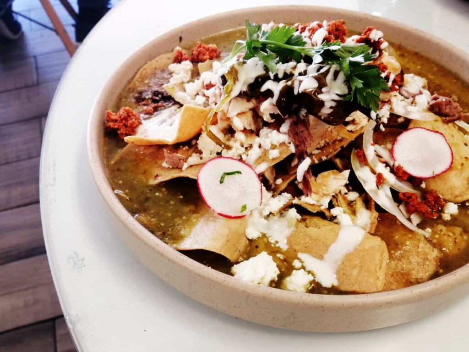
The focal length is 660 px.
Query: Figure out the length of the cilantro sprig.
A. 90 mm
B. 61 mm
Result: A. 90 mm
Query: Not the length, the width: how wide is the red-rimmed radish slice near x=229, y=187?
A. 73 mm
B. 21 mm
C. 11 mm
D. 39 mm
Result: D. 39 mm
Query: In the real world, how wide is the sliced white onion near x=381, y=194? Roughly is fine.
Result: 11 mm
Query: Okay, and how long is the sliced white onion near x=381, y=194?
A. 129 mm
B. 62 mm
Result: B. 62 mm
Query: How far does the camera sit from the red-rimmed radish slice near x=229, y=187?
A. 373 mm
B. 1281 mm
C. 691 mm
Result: A. 373 mm
